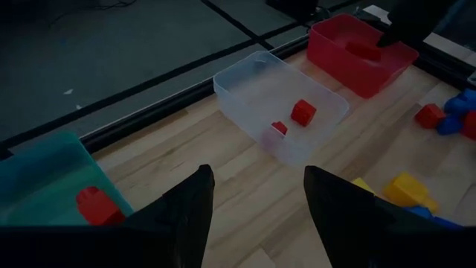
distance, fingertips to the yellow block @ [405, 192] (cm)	30
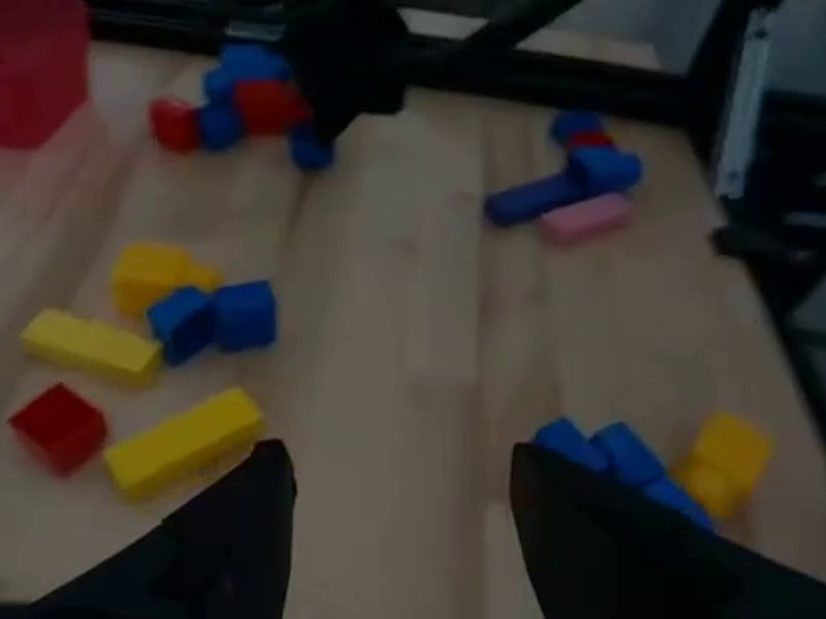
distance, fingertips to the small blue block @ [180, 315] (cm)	26
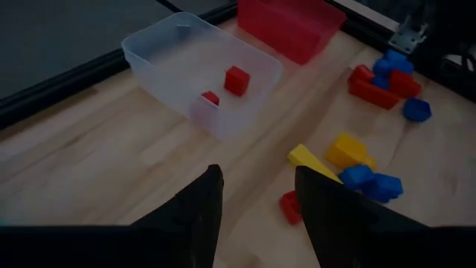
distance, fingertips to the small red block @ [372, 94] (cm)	38
